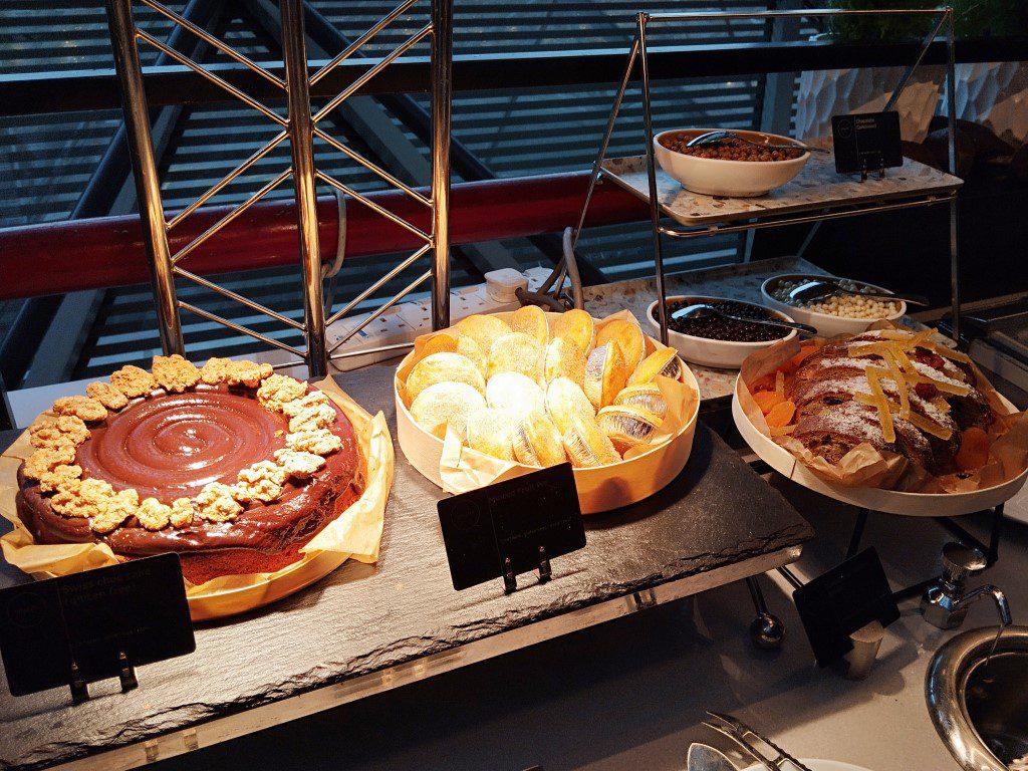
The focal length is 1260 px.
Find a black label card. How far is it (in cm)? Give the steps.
Position in the image: (511, 524)
Edges: (446, 551), (576, 498)
Size in pixels = sqrt((576 - 446)**2 + (551 - 498)**2) = 140 px
True size ~ 10.4 cm
Distance = focal length * true size / size in pixels = 1260 * 10.4 / 140 = 93.6 cm
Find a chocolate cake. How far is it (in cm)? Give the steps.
Position in the image: (190, 468)
Edges: (20, 471), (359, 462)
Size in pixels = sqrt((359 - 20)**2 + (471 - 462)**2) = 339 px
True size ~ 26.2 cm
Distance = focal length * true size / size in pixels = 1260 * 26.2 / 339 = 97.4 cm
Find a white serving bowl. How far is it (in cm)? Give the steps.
Position in the image: (727, 170)
Edges: (657, 162), (799, 172)
Size in pixels = sqrt((799 - 657)**2 + (172 - 162)**2) = 142 px
True size ~ 13.9 cm
Distance = focal length * true size / size in pixels = 1260 * 13.9 / 142 = 123.3 cm
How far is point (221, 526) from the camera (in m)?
0.918
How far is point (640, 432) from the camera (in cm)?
104.0
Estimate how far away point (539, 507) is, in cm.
93.6
